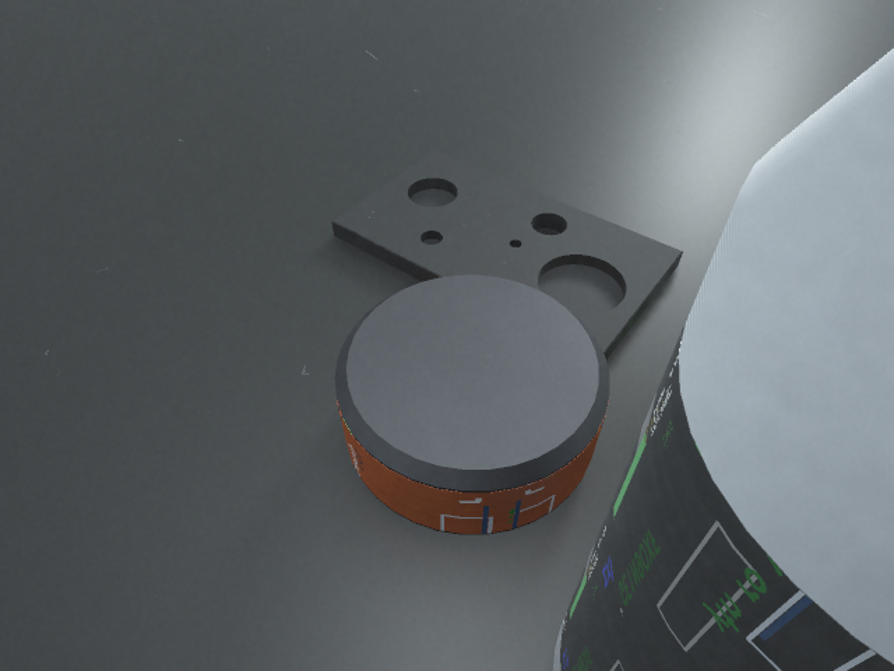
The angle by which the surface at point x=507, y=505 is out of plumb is 0 deg.
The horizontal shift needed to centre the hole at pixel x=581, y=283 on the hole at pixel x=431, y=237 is 6.8 cm.
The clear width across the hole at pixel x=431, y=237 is 1.0 cm.
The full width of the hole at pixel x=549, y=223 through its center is 1.6 cm.
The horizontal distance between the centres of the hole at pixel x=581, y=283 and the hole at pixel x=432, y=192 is 8.9 cm.
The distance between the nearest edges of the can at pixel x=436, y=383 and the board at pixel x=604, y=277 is 0.4 cm.
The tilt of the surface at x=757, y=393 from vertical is 0 deg.
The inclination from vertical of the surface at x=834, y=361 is 27 deg.
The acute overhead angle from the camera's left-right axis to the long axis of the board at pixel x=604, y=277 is 37 deg.
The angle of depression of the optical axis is 48 deg.
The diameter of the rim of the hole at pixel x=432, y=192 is 2.4 cm.
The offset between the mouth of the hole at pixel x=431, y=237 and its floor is 0.5 cm.
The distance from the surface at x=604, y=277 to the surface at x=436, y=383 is 11.2 cm.
